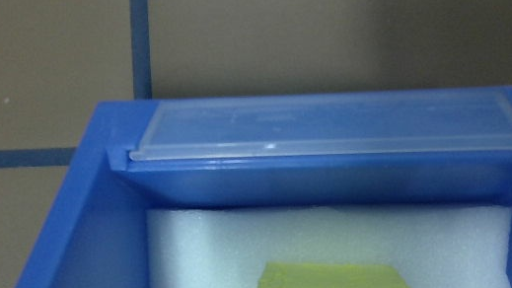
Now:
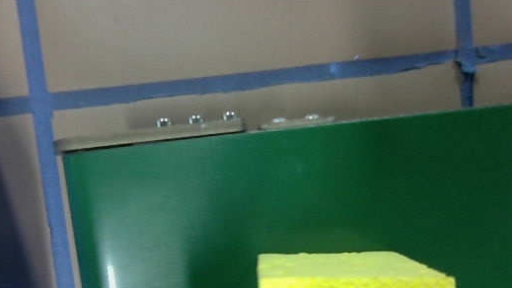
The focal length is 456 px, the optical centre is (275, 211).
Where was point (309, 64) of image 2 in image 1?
out of view
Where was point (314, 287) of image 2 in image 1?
moved
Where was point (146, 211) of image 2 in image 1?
out of view
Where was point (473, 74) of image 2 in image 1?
out of view
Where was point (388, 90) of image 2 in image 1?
out of view
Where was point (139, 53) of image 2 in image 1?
out of view
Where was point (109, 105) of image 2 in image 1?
out of view
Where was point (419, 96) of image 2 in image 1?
out of view
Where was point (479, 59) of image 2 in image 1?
out of view
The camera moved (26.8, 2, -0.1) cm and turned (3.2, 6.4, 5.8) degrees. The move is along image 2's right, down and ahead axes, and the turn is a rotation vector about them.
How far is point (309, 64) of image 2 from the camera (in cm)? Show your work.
Match in image 1: out of view, so can't triangulate
Depth ≈ 26.0 cm
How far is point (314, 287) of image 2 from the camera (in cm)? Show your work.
Match in image 1: it moved, so can't triangulate
Depth ≈ 14.3 cm
